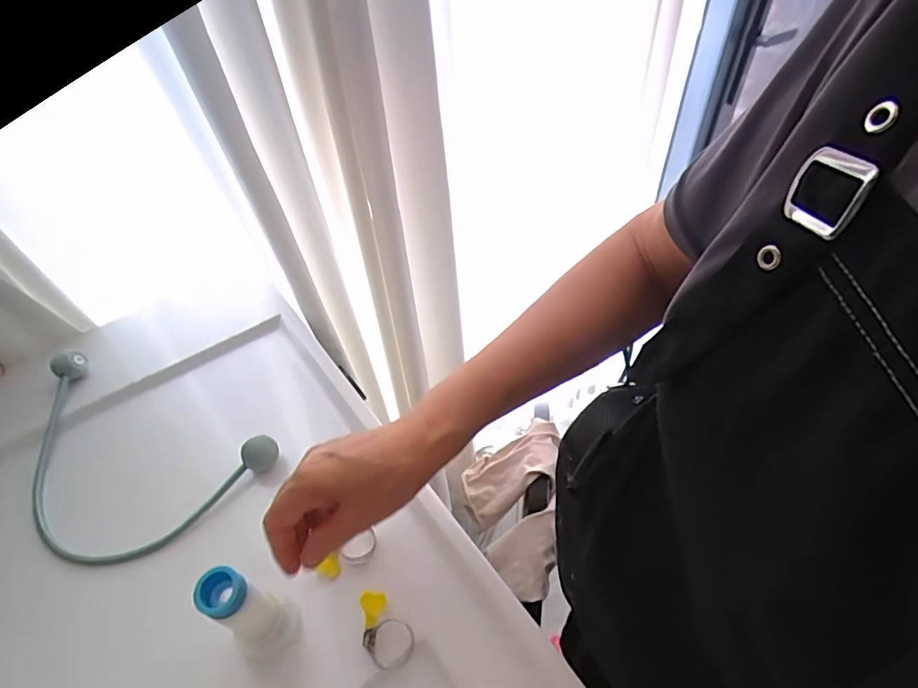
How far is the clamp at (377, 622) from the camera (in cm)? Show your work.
Edge pixels: (360, 595), (405, 662)
Real size ≈ 6.1 cm
Size in pixels = √((405 - 360)² + (662 - 595)²) = 81 px
Focal length ≈ 500 px
Depth = focal length · real size / size in pixels = 500 · 6.1 / 81 = 37.7 cm
